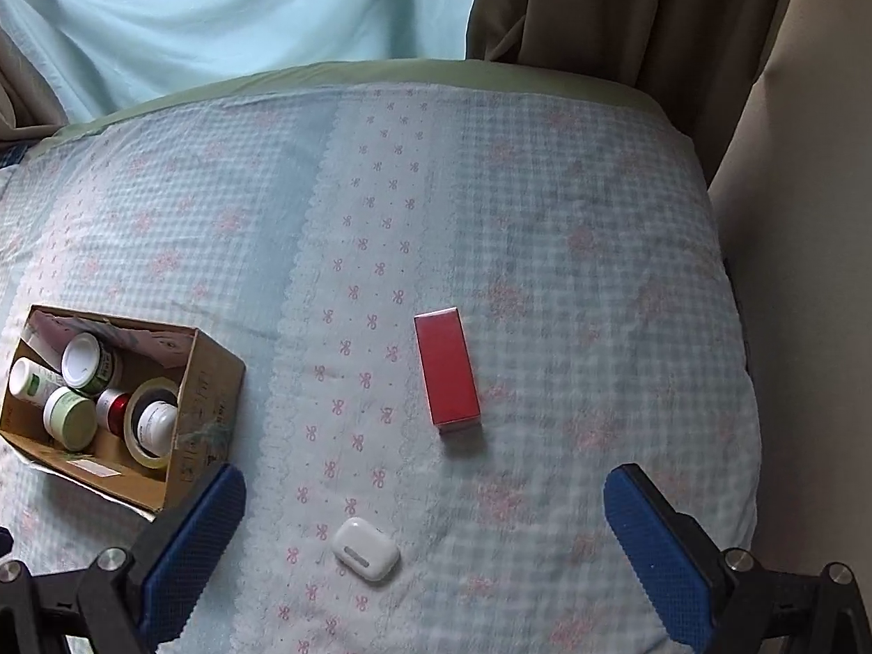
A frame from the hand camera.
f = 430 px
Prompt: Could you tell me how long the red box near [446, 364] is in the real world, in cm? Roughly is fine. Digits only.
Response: 10

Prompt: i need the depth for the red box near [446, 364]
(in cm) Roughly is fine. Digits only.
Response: 37

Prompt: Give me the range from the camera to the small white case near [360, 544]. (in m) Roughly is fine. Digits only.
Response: 0.34

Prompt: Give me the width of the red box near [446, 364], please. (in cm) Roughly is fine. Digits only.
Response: 4

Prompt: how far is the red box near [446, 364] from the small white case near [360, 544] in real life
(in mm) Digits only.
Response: 174

